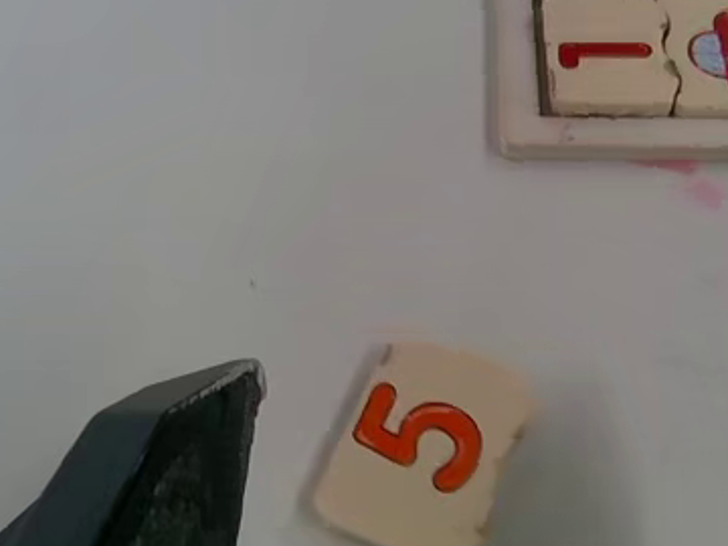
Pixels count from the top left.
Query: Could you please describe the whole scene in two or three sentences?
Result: A pale wooden piece with a red-orange number 5 lies on a white surface, with a dark gripper part at the lower left. At the upper right, part of a light-coloured tray holds a piece with a red number 1 next to a piece with a partly visible red and pale blue picture. There are a few pinkish stains on the surface near the tray.
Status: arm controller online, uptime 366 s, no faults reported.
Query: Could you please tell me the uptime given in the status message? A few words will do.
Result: 366 s
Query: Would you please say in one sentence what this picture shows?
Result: It shows a loose number 5 piece on a white surface, near a dark gripper part and a tray holding other wooden puzzle pieces.
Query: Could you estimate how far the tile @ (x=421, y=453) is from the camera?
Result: 12.8 cm
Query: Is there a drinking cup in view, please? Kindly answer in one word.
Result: No
